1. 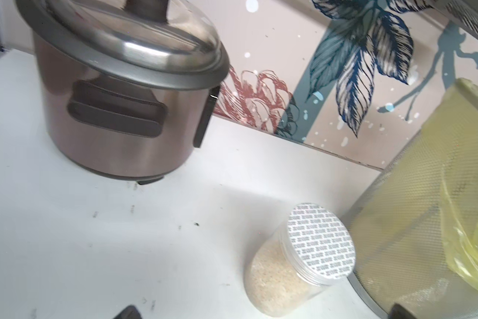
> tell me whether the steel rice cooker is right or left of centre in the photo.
Left
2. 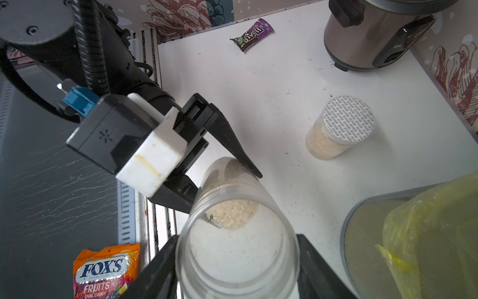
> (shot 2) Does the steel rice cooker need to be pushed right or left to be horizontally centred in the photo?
Left
